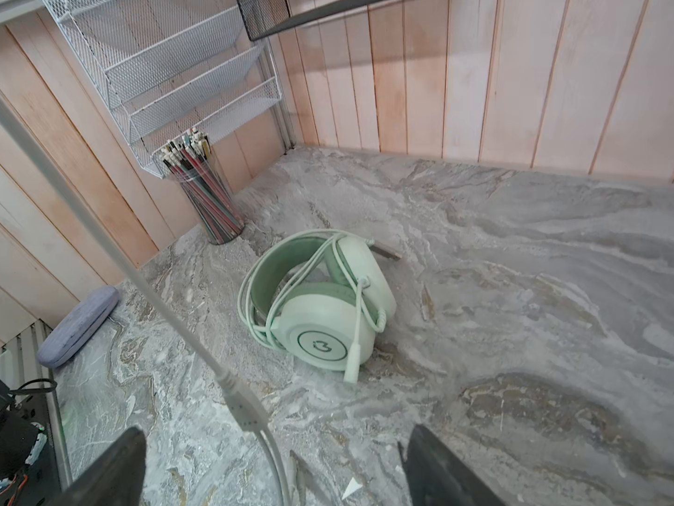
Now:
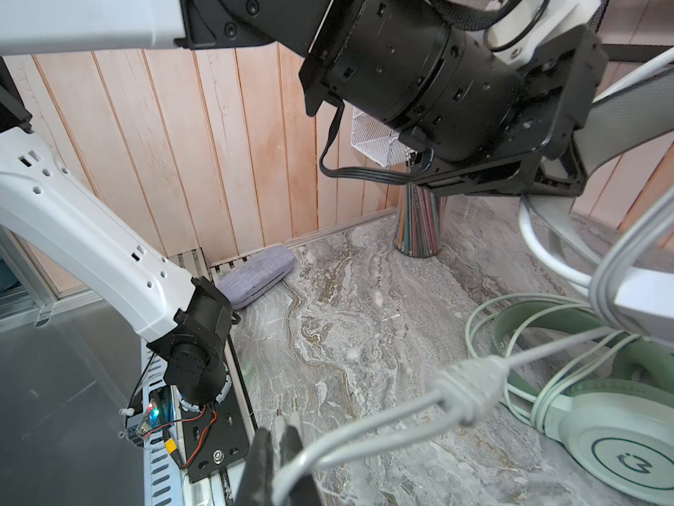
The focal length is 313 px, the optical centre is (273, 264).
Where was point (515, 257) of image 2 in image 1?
[300, 209]
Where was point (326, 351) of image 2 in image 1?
[139, 365]
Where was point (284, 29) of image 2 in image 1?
moved
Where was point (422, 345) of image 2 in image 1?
[219, 320]
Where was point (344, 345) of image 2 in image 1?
[155, 352]
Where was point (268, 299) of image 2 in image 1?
[95, 340]
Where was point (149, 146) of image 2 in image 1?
out of view
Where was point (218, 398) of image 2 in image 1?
[28, 461]
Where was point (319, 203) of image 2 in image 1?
[146, 228]
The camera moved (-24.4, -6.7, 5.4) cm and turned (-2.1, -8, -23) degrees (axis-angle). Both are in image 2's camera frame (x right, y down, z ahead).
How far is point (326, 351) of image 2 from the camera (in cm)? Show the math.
Same point in image 1: (139, 365)
Lens distortion: small
Without the rotation = (139, 365) rotated by (2.1, 8, 23) degrees = (164, 300)
Disparity in x = 164 − 326 = -162 px
Pixels from centre = 164 − 273 = -109 px
Depth = (focal length × move right − pixels from centre × move ahead) / disparity = (313 × (-24.4) − (-109) × 5.4) / (-162) = (-7637.2 − (-588.6)) / (-162) = -7048.6 / (-162) = 43.5 cm
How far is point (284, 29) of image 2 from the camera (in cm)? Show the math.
Same point in image 1: it moved, so can't triangulate
Estimated depth ≈ 15.6 cm
